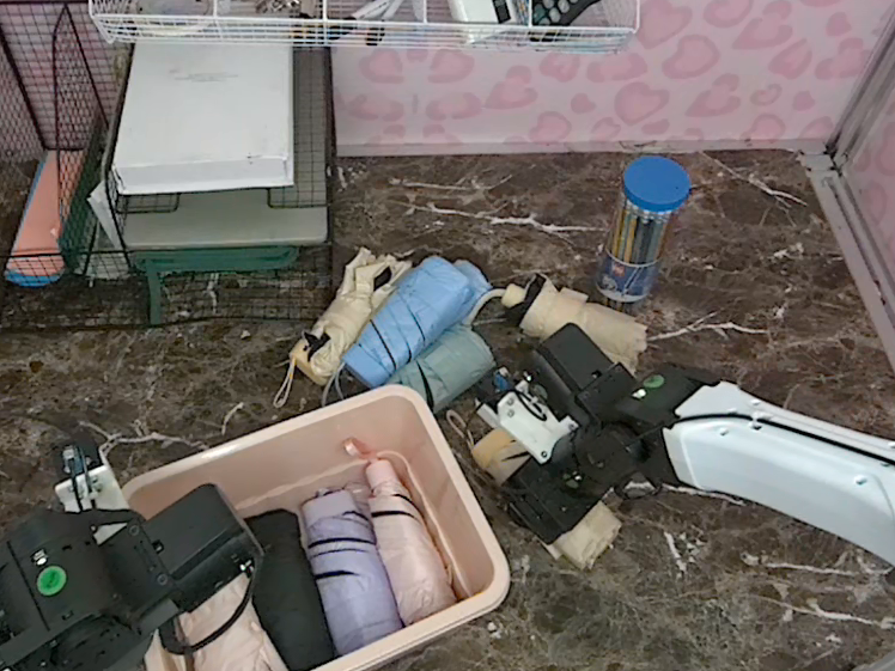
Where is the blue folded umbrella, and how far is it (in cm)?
(433, 296), 99.2 cm
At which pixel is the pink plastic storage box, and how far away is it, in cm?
(402, 426), 83.9 cm
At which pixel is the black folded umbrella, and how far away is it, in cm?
(293, 607), 81.4 cm
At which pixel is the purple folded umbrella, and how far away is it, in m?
(359, 604), 0.815 m
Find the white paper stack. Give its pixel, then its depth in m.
(218, 116), 0.925 m
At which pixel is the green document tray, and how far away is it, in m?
(267, 229), 0.942 m
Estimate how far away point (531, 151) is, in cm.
124.7
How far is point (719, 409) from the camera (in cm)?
60.7
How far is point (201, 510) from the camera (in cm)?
55.8
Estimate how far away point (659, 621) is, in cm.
84.3
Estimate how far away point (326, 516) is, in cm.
87.3
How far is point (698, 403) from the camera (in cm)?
62.1
